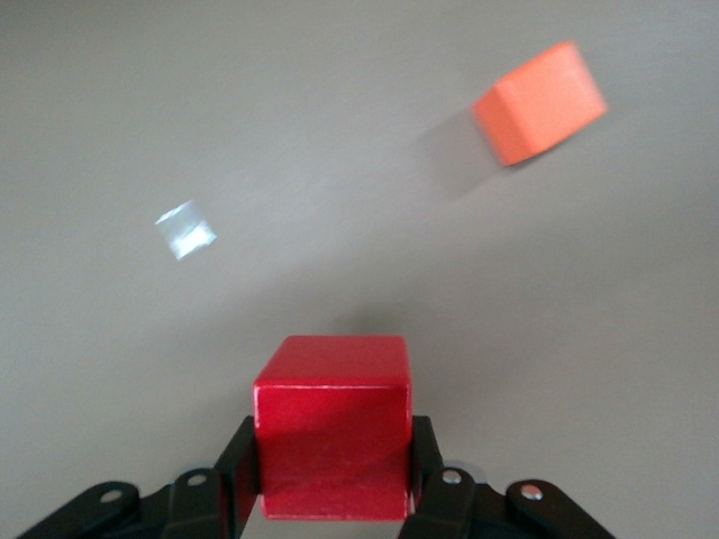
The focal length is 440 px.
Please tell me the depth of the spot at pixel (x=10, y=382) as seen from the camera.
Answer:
Depth: 28.4 cm.
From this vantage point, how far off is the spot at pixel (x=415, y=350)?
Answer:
Roughly 31.0 cm from the viewpoint.
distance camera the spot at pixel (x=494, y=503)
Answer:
About 11.1 cm from the camera.
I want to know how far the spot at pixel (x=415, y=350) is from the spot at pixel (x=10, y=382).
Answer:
Best guess: 27.0 cm.
